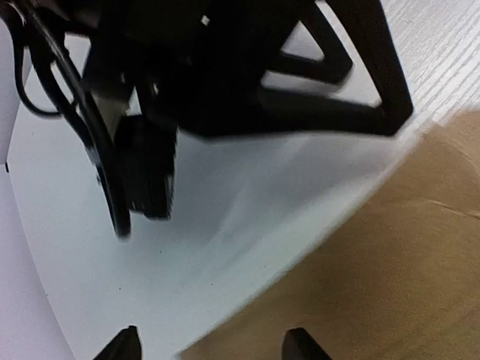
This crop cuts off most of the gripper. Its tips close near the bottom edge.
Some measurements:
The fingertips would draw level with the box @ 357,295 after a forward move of 4 centimetres.
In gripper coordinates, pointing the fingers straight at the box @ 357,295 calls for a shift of 8 centimetres to the right and 2 centimetres down.
